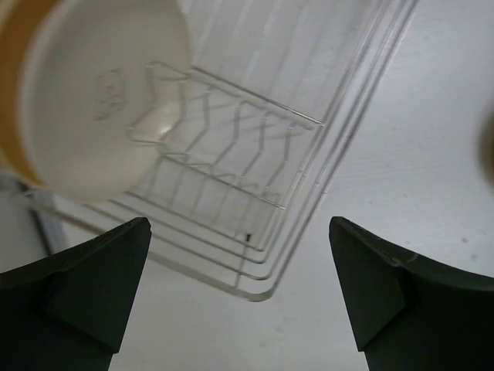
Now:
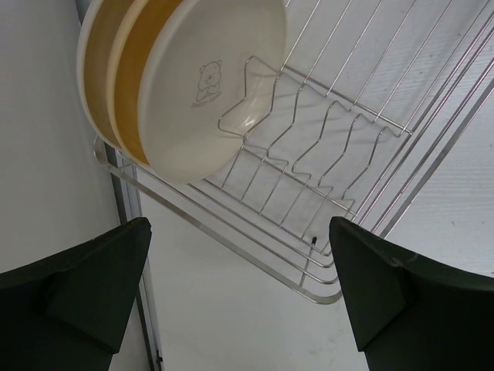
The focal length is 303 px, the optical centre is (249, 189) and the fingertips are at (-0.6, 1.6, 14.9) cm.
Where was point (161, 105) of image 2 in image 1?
[55, 124]
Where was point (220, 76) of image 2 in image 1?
[123, 84]
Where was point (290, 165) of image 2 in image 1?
[213, 167]
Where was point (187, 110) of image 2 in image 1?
[89, 125]
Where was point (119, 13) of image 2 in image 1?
out of view
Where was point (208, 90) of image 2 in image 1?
[111, 101]
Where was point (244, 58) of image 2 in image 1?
[145, 63]
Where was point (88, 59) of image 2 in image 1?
out of view
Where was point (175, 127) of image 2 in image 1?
[79, 145]
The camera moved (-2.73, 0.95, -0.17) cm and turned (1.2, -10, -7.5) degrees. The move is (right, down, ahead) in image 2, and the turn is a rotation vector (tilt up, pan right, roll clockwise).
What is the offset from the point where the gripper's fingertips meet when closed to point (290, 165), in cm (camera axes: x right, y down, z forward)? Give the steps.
In image 1: (213, 167)
Lens distortion: small
Without the rotation = (213, 167) rotated by (-1.2, 10, 7.5) degrees = (269, 172)
Parallax in x = 269 - 290 = -21 px
Pixels from centre = 269 - 249 = 20 px
Depth = (focal length · move right - pixels from centre · move ahead) / parallax = (303 · (-2.73) - 20 · (-0.17)) / (-21) = (-827.19 - (-3.4)) / (-21) = -823.79 / (-21) = 39.2 cm
Right of the camera = (x - centre x) · depth / focal length = (290 - 249) · 39.2 / 303 = 5.3 cm
Down from the camera = (y - centre y) · depth / focal length = (165 - 189) · 39.2 / 303 = -3.1 cm
From the fingertips = (right, down, depth) - fingertips = (5.3, -3.1, 39.2) - (-0.6, 1.6, 14.9) = (5.9, -4.7, 24.3) cm
Between the fingers? no
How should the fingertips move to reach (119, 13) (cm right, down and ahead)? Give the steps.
In image 1: out of view, so can't triangulate
Depth ≈ 20.1 cm
Right of the camera = (x - centre x) · depth / focal length = (119 - 249) · 20.1 / 303 = -8.6 cm
Down from the camera = (y - centre y) · depth / focal length = (13 - 189) · 20.1 / 303 = -11.7 cm
From the fingertips = (right, down, depth) - fingertips = (-8.6, -11.7, 20.1) - (-0.6, 1.6, 14.9) = (-8.0, -13.3, 5.2) cm
Between the fingers? no
